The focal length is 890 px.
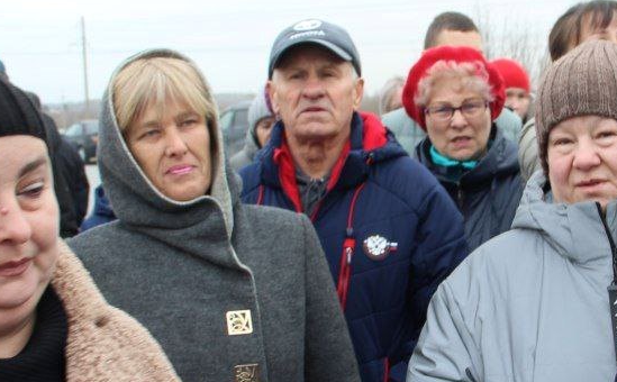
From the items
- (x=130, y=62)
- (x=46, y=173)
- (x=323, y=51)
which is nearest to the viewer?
(x=46, y=173)

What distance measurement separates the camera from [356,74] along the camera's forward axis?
3.23 meters

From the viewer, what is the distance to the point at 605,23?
3.90 m

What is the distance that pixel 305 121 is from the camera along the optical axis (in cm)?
309

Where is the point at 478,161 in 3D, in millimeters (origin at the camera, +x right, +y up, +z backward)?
(689, 121, -3549)

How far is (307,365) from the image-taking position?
97.4 inches

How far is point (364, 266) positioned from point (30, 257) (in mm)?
1501

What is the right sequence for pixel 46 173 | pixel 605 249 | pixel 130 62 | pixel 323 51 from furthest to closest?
pixel 323 51
pixel 130 62
pixel 605 249
pixel 46 173

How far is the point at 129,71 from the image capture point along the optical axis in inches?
102

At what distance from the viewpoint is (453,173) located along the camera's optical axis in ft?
11.8

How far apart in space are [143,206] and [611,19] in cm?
243

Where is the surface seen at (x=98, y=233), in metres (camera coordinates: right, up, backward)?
(-0.56, -0.12, -2.50)

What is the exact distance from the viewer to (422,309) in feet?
9.53

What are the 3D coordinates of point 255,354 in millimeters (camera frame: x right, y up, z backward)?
(-135, -429, -2340)

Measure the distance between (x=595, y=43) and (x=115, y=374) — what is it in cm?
165

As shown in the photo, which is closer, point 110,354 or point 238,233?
point 110,354

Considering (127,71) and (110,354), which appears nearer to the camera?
(110,354)

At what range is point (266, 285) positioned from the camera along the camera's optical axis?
2.41 meters

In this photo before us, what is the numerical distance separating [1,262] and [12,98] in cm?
27

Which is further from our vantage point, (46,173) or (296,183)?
(296,183)

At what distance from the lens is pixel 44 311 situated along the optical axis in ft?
5.50

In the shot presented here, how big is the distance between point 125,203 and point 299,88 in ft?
2.83

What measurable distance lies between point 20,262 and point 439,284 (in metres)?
1.44
